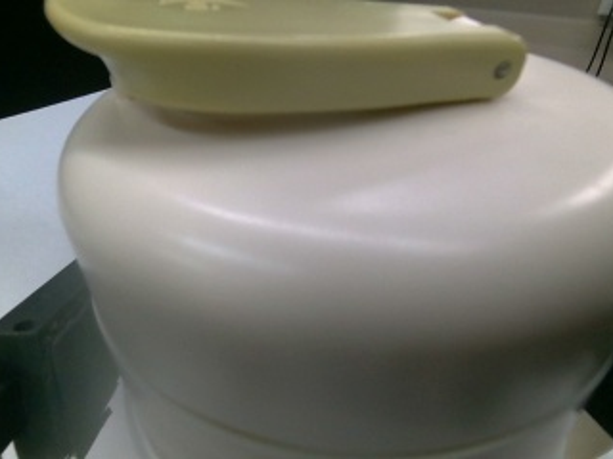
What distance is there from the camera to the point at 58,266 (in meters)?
0.201

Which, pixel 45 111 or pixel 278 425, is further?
pixel 45 111

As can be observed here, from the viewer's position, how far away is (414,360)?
0.050 metres

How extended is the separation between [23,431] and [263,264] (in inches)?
1.93

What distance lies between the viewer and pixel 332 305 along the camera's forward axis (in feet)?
0.162

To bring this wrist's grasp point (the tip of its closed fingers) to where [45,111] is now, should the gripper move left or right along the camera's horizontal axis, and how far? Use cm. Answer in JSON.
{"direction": "left", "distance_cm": 24.8}

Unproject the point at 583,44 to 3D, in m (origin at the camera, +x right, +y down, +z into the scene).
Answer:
(0.702, -0.470, 1.073)

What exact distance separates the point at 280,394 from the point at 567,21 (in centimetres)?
133.1

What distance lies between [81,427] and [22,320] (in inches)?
0.85

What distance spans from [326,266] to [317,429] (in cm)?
2.3

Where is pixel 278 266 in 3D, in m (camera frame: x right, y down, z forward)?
(-0.003, 0.005, 0.051)

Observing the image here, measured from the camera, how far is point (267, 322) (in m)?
0.050

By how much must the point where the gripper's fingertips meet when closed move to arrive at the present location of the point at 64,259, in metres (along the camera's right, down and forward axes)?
(-0.128, 0.009, 0.094)

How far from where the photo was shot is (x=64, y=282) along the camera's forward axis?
0.071 m

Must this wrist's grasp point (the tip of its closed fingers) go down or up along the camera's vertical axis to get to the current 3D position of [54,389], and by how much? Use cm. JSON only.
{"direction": "down", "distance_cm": 1.8}

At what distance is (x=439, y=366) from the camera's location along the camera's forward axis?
2.00 inches

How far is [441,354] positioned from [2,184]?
0.309 meters

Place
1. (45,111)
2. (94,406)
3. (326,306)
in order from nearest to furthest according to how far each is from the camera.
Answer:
(326,306), (94,406), (45,111)

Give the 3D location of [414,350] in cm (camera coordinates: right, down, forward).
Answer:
(1.3, 1.4, 5.0)

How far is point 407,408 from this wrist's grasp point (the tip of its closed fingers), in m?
0.062

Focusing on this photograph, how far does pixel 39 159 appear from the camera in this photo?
11.61 inches

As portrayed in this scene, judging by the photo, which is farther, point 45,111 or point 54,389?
point 45,111

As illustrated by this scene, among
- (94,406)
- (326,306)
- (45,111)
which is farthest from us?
(45,111)

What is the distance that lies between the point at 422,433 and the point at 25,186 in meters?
0.293

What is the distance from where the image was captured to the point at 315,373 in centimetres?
5.2

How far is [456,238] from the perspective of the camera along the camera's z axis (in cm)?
5.2
